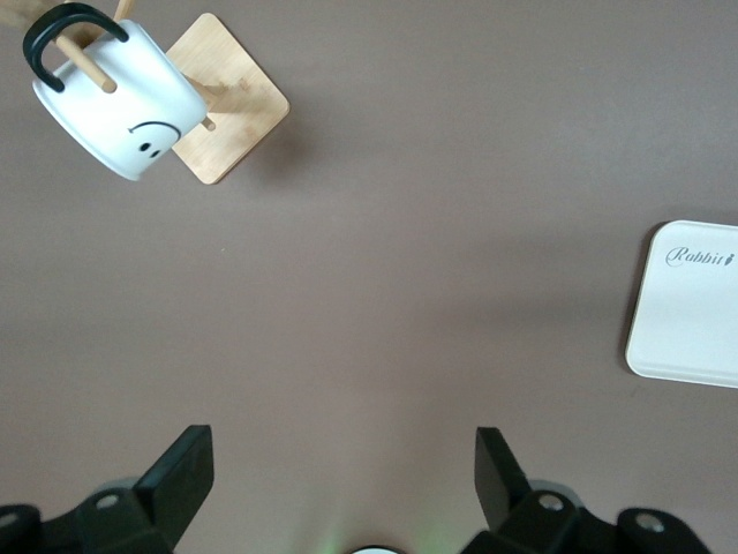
Comparing the cup at (121, 104) and the point at (240, 530), the smaller distance from the camera belongs to the cup at (121, 104).
Comparing the point at (657, 128) and the point at (118, 321), the smaller distance from the camera belongs to the point at (657, 128).
The camera's distance to the point at (361, 272) comes out to 62.9 cm.
Relative to the camera, the point at (573, 239) sits at a depth of 60.5 cm.
Taking depth into account, the cup at (121, 104) and the point at (240, 530) are 66.4 cm apart.
The range from the camera to the point at (473, 247) is 61.4 cm.
